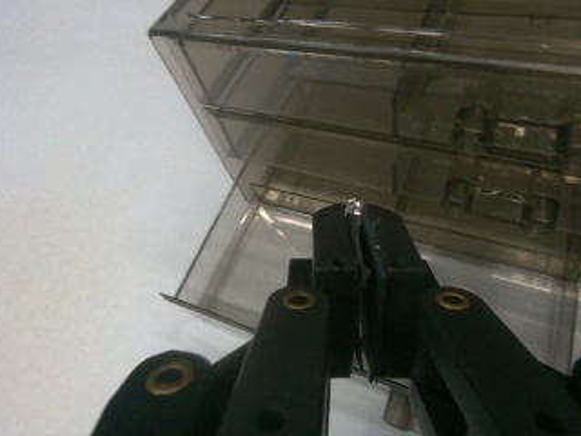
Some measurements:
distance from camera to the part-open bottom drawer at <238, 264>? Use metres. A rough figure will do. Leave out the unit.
0.20
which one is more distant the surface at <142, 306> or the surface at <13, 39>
surface at <13, 39>
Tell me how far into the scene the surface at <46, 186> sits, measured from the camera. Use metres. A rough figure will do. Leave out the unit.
0.26
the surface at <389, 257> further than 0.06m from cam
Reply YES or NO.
YES
